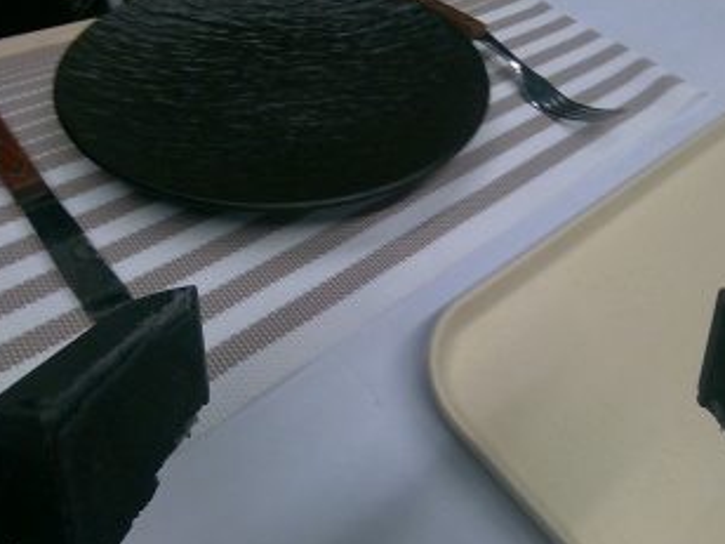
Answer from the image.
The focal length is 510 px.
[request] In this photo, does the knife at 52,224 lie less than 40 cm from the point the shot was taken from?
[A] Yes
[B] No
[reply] A
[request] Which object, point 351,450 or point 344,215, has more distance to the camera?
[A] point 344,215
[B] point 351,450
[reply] A
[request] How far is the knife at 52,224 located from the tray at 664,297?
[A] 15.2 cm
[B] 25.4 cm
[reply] B
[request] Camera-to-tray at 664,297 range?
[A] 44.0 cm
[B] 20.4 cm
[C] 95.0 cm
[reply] B
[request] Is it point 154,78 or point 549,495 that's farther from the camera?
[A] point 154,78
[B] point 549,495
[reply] A
